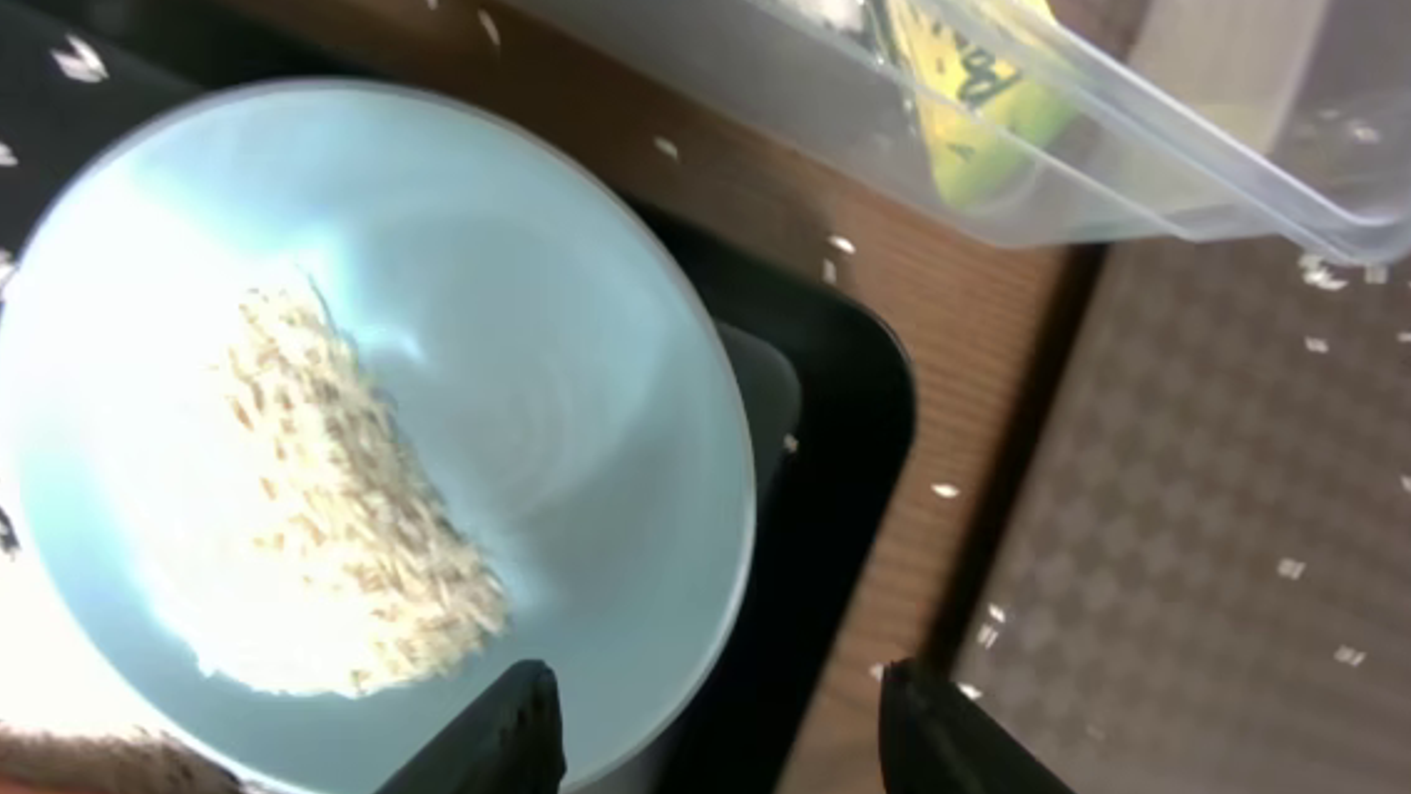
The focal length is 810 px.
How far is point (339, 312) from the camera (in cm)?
15.8
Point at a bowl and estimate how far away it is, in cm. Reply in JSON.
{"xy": [349, 185], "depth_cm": 14.5}
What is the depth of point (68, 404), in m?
0.138
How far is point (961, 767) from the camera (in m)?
0.067
